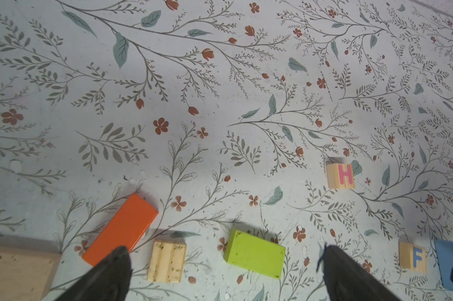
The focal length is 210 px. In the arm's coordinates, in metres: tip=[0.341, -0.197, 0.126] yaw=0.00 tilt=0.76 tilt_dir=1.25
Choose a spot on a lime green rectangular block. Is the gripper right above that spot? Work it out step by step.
Lime green rectangular block: at (259, 256)
Going straight down, the gripper lands at: (192, 225)
Error right in the image ≈ 0.067 m
Error up in the image ≈ -0.029 m
Image right, in the arm's axes = (cos(yaw), sin(yaw)) = (cos(0.00), sin(0.00)) = (1.000, 0.000)
Image up, in the arm's axes = (-sin(yaw), cos(yaw)) = (0.000, 1.000)
Move = error right × image right + error up × image up = 0.067 × (1.000, 0.000) + (-0.029) × (0.000, 1.000) = (0.067, -0.029) m
Goal = tip + move = (0.341, -0.197) + (0.067, -0.029) = (0.408, -0.226) m
Distance to move = √(0.067² + (-0.029)²) = 0.073 m
Lined up (within 0.02 m)? 0.073 ≥ 0.02, so no
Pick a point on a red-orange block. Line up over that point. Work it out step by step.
Red-orange block: at (129, 223)
Going straight down, the gripper lands at: (192, 225)
Error right in the image ≈ -0.057 m
Error up in the image ≈ 0.006 m
Image right, in the arm's axes = (cos(yaw), sin(yaw)) = (cos(0.00), sin(0.00)) = (1.000, 0.000)
Image up, in the arm's axes = (-sin(yaw), cos(yaw)) = (0.000, 1.000)
Move = error right × image right + error up × image up = -0.057 × (1.000, 0.000) + 0.006 × (0.000, 1.000) = (-0.057, 0.006) m
Goal = tip + move = (0.341, -0.197) + (-0.057, 0.006) = (0.284, -0.191) m
Distance to move = √((-0.057)² + 0.006²) = 0.057 m
Lined up before moving (within 0.02 m)? 0.057 ≥ 0.02, so no
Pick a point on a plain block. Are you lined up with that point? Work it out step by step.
Plain block: at (2, 273)
Going straight down, the gripper lands at: (192, 225)
Error right in the image ≈ -0.140 m
Error up in the image ≈ -0.025 m
Image right, in the arm's axes = (cos(yaw), sin(yaw)) = (cos(0.00), sin(0.00)) = (1.000, 0.000)
Image up, in the arm's axes = (-sin(yaw), cos(yaw)) = (0.000, 1.000)
Move = error right × image right + error up × image up = -0.140 × (1.000, 0.000) + (-0.025) × (0.000, 1.000) = (-0.140, -0.025) m
Goal = tip + move = (0.341, -0.197) + (-0.140, -0.025) = (0.201, -0.222) m
Distance to move = √((-0.140)² + (-0.025)²) = 0.142 m
Lined up (within 0.02 m)? 0.142 ≥ 0.02, so no
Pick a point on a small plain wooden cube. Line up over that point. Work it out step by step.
Small plain wooden cube: at (340, 171)
Going straight down, the gripper lands at: (192, 225)
Error right in the image ≈ 0.183 m
Error up in the image ≈ 0.055 m
Image right, in the arm's axes = (cos(yaw), sin(yaw)) = (cos(0.00), sin(0.00)) = (1.000, 0.000)
Image up, in the arm's axes = (-sin(yaw), cos(yaw)) = (0.000, 1.000)
Move = error right × image right + error up × image up = 0.183 × (1.000, 0.000) + 0.055 × (0.000, 1.000) = (0.183, 0.055) m
Goal = tip + move = (0.341, -0.197) + (0.183, 0.055) = (0.524, -0.142) m
Distance to move = √(0.183² + 0.055²) = 0.191 m
Lined up before moving (within 0.02 m)? 0.191 ≥ 0.02, so no
